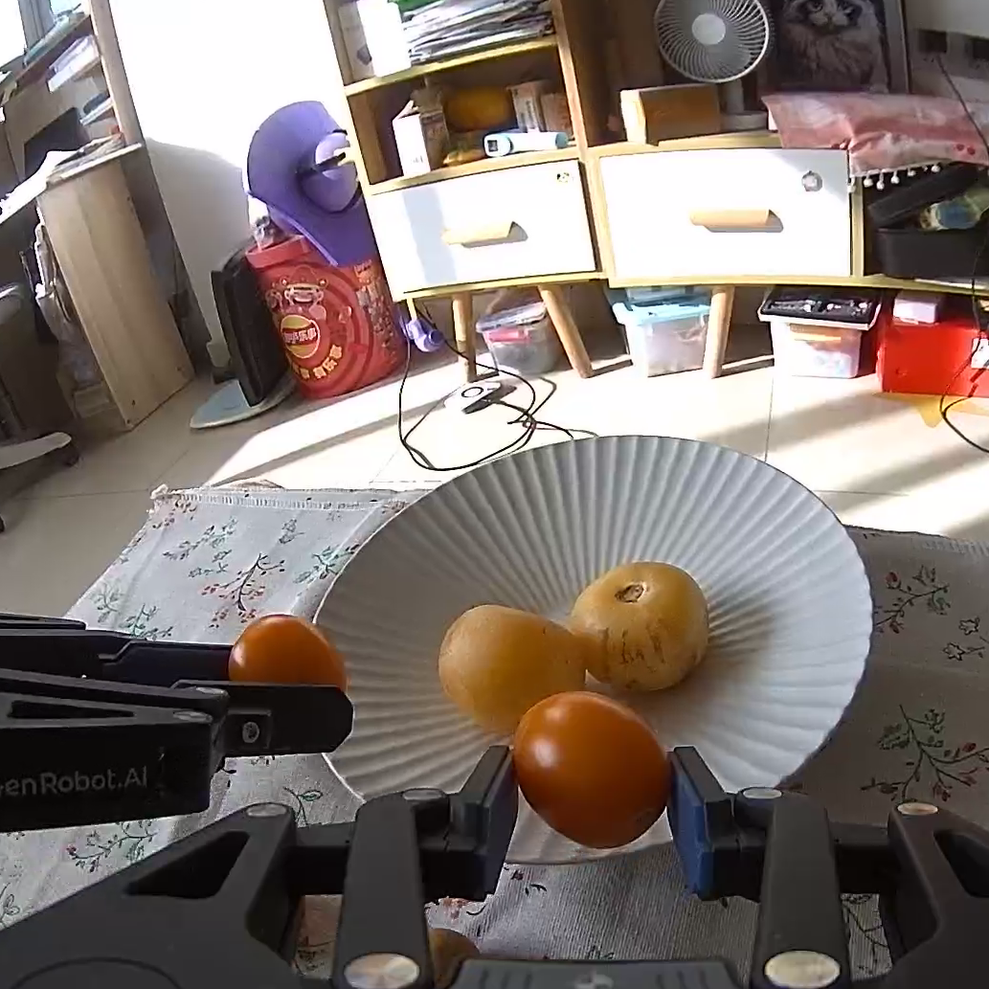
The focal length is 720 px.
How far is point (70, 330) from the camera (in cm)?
130.7
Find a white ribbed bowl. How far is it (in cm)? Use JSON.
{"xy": [525, 529], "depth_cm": 31.6}
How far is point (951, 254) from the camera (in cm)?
83.4
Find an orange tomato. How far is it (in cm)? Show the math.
Position in the image: (594, 771)
Edges: (531, 707), (649, 825)
Size in the image = √((649 - 531)² + (825 - 707)²) = 167 px
True size ≈ 3.3 cm
Depth = focal length · true size / size in the image = 720 · 3.3 / 167 = 14.2 cm
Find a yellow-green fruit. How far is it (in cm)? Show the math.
Position in the image: (641, 619)
Edges: (639, 562), (639, 690)
Size in the image = 690 - 562 = 128 px
True size ≈ 4.6 cm
Depth = focal length · true size / size in the image = 720 · 4.6 / 128 = 25.9 cm
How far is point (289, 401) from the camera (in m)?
1.36
